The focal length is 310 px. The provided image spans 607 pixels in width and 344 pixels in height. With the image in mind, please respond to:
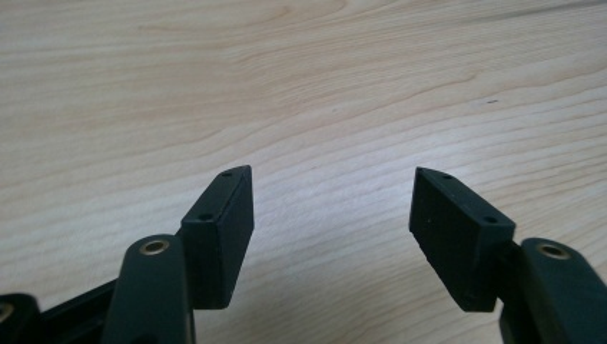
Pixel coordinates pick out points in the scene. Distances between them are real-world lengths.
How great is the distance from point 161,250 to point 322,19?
0.195 meters

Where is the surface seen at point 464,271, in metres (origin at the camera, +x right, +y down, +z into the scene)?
(0.039, 0.024, 0.074)

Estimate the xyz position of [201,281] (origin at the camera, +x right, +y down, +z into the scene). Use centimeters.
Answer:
(-2.4, 2.6, 7.3)

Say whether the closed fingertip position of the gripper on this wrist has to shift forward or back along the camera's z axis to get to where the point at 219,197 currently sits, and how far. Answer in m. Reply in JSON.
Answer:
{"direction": "back", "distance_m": 0.032}

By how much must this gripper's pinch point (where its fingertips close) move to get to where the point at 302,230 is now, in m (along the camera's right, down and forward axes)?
(-0.010, 0.019, 0.024)

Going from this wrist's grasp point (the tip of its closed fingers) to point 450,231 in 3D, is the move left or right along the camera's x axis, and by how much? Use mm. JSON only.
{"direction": "right", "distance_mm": 28}

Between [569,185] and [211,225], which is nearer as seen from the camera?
[211,225]

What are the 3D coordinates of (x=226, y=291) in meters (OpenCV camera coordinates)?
(-0.018, 0.030, 0.076)

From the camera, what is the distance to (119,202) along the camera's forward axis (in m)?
0.136

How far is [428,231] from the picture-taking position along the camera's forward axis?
0.091 metres

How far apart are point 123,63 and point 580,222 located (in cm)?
25.3

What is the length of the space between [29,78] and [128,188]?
0.095 m

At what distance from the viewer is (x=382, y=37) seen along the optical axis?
20.6cm

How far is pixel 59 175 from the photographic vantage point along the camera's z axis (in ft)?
0.460

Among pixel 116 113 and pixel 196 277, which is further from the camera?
pixel 116 113

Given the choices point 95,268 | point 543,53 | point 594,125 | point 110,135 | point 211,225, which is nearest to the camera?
point 211,225

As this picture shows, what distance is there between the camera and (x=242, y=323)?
116 millimetres

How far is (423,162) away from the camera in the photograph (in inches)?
6.24

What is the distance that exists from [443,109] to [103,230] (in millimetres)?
182

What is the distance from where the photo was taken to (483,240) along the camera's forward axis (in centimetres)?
6.9

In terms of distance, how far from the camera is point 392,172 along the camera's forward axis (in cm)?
15.4

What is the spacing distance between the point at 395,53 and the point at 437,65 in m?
0.027

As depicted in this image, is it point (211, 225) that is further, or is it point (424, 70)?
point (424, 70)

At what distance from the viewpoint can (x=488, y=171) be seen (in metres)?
0.158

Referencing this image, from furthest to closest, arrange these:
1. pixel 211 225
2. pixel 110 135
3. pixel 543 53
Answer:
pixel 543 53, pixel 110 135, pixel 211 225

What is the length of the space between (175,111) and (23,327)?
0.128m

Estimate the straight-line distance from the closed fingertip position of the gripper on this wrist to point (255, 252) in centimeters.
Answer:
4.4
